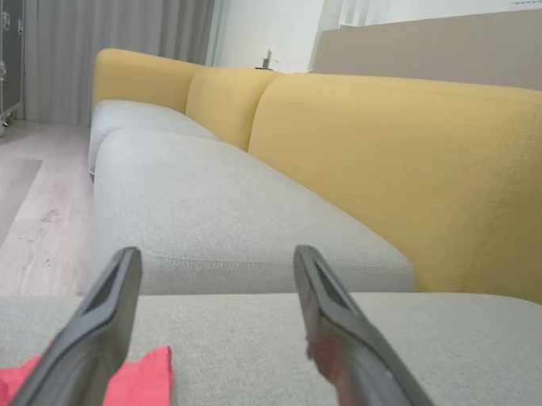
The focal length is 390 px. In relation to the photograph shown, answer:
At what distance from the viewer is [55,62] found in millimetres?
2965

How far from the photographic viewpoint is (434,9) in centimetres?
164.1

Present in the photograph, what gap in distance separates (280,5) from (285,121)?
1142mm

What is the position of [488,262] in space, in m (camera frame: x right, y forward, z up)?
(0.389, 0.749, -0.109)

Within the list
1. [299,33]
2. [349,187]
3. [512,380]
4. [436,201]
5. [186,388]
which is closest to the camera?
[186,388]

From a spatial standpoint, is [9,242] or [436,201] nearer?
[436,201]

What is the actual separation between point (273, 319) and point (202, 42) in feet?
11.29

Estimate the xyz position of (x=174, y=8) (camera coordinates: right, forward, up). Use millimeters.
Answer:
(-795, 3232, 1607)

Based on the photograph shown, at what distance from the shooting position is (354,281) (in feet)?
2.27

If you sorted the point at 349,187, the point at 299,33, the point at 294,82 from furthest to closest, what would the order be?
the point at 299,33 > the point at 294,82 > the point at 349,187

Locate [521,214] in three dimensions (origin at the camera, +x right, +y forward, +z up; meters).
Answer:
(0.427, 0.725, -0.021)

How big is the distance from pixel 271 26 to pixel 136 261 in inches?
95.96

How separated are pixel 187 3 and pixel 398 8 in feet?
6.79

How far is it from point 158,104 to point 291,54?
3.295 feet

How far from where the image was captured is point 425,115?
87.6cm

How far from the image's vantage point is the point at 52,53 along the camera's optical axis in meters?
2.94

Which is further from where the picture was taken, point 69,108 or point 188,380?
point 69,108

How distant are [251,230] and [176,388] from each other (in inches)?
16.60

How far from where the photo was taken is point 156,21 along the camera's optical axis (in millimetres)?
3204

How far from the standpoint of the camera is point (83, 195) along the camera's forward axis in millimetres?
1614

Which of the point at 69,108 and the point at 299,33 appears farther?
the point at 69,108

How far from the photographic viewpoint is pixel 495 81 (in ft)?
3.60

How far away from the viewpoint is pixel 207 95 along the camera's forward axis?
2202 mm
